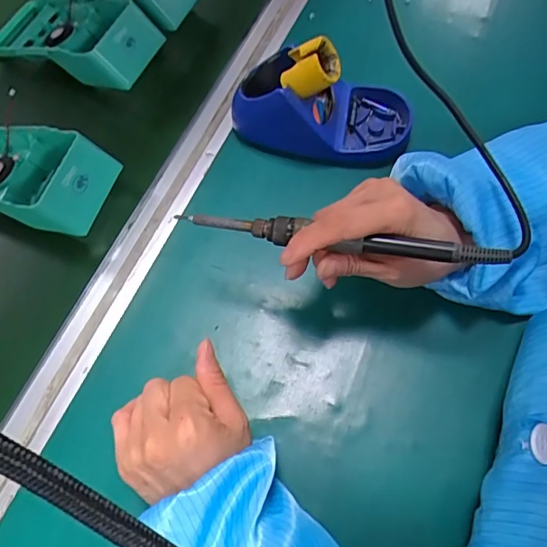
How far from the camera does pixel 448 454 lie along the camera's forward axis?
36.7 centimetres

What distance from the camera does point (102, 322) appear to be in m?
0.415

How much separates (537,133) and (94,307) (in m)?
0.386

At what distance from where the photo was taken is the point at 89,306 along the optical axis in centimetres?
42.7

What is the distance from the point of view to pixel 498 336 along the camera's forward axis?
0.392m

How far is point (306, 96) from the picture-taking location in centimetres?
42.7

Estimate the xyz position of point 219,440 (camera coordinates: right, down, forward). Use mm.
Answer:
(-32, 100, 303)

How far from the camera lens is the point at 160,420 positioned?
30.4 centimetres

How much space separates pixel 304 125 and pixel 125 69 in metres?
0.190

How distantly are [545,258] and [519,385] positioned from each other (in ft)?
0.436

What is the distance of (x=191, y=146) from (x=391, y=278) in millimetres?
249

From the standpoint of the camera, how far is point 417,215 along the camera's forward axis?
31.8cm

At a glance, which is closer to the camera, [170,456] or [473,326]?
[170,456]

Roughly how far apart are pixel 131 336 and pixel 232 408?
4.77 inches

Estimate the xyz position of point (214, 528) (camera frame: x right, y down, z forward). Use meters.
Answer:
(-0.035, 0.149, 0.296)

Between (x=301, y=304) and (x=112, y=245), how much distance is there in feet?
0.592

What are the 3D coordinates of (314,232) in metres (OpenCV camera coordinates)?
(0.025, -0.025, 0.307)

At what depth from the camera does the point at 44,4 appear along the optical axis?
21.78 inches

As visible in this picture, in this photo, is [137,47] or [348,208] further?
[137,47]

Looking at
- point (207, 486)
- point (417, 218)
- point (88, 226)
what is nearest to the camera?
point (207, 486)

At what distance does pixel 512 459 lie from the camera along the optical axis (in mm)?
279

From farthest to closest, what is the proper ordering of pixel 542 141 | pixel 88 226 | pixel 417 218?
pixel 88 226, pixel 542 141, pixel 417 218

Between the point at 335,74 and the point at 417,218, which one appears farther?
the point at 335,74
